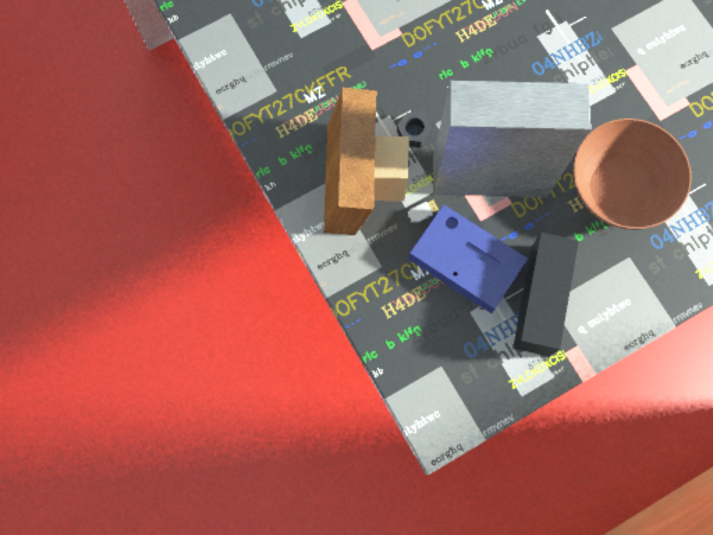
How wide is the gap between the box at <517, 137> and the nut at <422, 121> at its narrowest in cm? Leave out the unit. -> 2
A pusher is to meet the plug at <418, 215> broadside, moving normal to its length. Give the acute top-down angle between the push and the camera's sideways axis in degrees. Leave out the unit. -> 64
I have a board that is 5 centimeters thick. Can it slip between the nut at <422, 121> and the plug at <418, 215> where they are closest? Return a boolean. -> true
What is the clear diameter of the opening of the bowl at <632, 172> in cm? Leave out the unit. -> 14
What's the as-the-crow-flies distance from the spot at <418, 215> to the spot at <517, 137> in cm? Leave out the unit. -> 21
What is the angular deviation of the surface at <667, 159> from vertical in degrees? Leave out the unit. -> 30
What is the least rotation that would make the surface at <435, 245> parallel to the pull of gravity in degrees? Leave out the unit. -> 90
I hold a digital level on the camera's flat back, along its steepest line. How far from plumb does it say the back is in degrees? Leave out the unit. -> 76
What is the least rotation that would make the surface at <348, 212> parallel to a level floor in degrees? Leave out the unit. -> 88
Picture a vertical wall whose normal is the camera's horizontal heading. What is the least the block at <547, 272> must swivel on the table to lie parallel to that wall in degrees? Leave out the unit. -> 77
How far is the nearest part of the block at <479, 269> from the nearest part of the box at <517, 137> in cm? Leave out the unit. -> 2
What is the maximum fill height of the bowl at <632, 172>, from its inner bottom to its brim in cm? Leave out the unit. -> 5
